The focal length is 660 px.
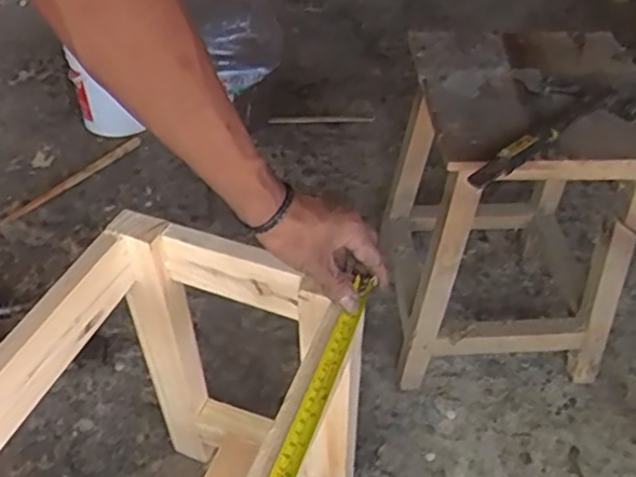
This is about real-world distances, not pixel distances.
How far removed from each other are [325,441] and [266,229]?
34.3 centimetres

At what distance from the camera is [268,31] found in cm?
146.3

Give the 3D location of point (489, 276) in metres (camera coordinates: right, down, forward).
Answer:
(0.323, 0.072, 1.230)

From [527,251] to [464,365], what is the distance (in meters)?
0.28

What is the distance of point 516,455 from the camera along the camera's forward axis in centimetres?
97.0

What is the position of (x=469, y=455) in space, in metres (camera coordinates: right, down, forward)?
(0.223, 0.321, 0.966)

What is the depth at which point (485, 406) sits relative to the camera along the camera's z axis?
3.371 ft

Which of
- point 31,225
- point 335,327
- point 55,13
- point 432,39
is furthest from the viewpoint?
point 31,225

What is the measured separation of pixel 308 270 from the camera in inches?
21.75

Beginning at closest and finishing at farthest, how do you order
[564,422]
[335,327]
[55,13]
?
[55,13], [335,327], [564,422]

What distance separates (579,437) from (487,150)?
0.51 metres

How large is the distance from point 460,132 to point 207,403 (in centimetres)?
48.0

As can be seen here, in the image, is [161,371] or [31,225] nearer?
[161,371]

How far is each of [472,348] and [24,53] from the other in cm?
146.4

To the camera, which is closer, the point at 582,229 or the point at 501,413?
the point at 501,413

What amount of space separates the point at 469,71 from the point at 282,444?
0.59 metres

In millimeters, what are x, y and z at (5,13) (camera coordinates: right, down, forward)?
(-927, -669, 1957)

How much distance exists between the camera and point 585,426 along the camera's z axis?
1.02 metres

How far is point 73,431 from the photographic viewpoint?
0.98 metres

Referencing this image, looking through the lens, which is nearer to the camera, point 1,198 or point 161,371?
point 161,371

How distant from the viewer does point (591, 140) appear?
77.0cm

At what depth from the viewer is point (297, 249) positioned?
0.54 meters

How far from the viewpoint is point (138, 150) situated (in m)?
1.44
